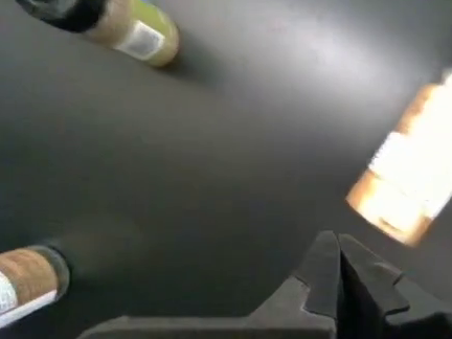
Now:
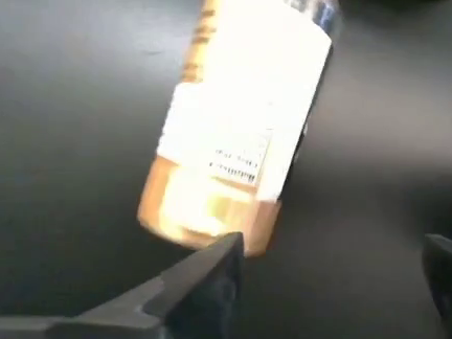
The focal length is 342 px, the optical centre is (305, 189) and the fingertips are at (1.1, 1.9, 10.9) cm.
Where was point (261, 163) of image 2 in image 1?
[433, 194]
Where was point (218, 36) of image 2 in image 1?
[427, 113]
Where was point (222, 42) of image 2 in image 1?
[430, 118]
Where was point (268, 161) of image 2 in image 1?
[435, 194]
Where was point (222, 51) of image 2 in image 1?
[428, 123]
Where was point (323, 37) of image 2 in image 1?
out of view
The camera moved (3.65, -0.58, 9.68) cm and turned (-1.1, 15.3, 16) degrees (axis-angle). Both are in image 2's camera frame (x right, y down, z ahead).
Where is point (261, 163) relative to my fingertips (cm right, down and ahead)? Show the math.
Match in image 1: (433, 194)
Lens distortion: small
Without the rotation = (433, 194) rotated by (1.1, -15.3, -16) degrees = (333, 166)
Disparity in x = 333 - 261 = 72 px
Pixels from centre = 333 - 305 = 28 px
Depth = (focal length * move right - pixels from centre * move ahead) / disparity = (342 * 3.65 - 28 * 9.68) / 72 = (1248.3 - 271.04) / 72 = 977.26 / 72 = 13.6 cm
Right of the camera = (x - centre x) * depth / focal length = (261 - 305) * 13.6 / 342 = -1.7 cm
Down from the camera = (y - centre y) * depth / focal length = (163 - 189) * 13.6 / 342 = -1.0 cm
Offset = (right, down, depth) - fingertips = (-1.7, -1.0, 13.6) - (1.1, 1.9, 10.9) = (-2.8, -2.9, 2.7) cm
Between the fingers? no
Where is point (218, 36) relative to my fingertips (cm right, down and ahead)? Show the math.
Match in image 1: (427, 113)
Lens distortion: small
Without the rotation = (427, 113) rotated by (1.1, -15.3, -16) degrees = (307, 93)
Disparity in x = 307 - 218 = 89 px
Pixels from centre = 307 - 305 = 2 px
Depth = (focal length * move right - pixels from centre * move ahead) / disparity = (342 * 3.65 - 2 * 9.68) / 89 = (1248.3 - 19.36) / 89 = 1228.94 / 89 = 13.8 cm
Right of the camera = (x - centre x) * depth / focal length = (218 - 305) * 13.8 / 342 = -3.5 cm
Down from the camera = (y - centre y) * depth / focal length = (36 - 189) * 13.8 / 342 = -6.2 cm
Offset = (right, down, depth) - fingertips = (-3.5, -6.2, 13.8) - (1.1, 1.9, 10.9) = (-4.6, -8.1, 2.9) cm
Between the fingers? no
